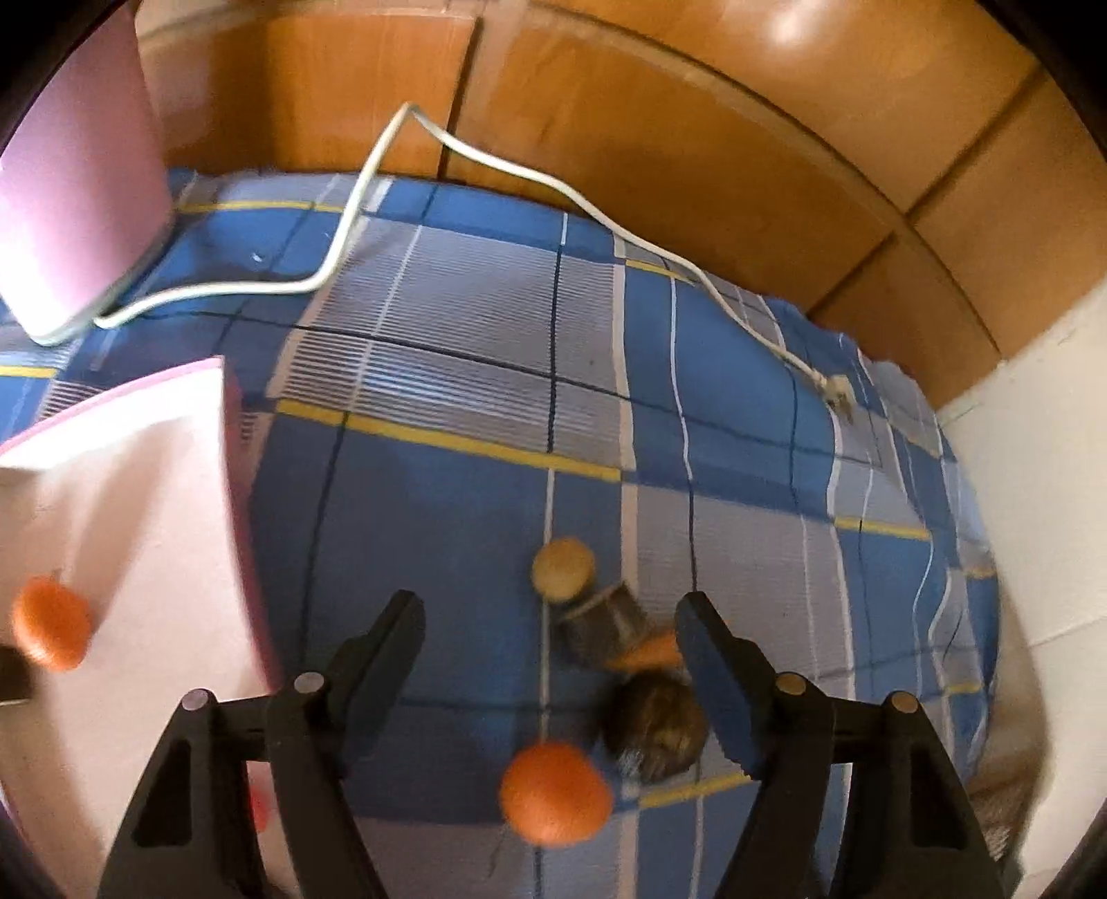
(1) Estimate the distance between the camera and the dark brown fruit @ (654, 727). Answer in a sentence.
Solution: That's 13.7 centimeters.
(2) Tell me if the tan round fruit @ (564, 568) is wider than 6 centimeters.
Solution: no
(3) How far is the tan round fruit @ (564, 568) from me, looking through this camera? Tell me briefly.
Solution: Approximately 15.5 centimeters.
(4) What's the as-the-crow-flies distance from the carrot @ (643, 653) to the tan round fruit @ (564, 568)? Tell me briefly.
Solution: Best guess: 5.0 centimeters.
